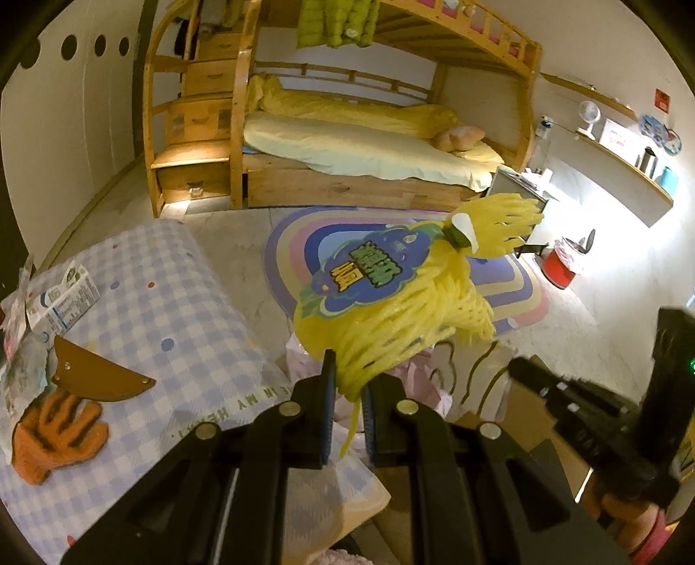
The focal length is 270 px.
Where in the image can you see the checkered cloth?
(173, 304)
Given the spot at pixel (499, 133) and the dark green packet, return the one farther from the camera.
not in the image
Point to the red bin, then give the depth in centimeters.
(560, 270), 124.1 cm
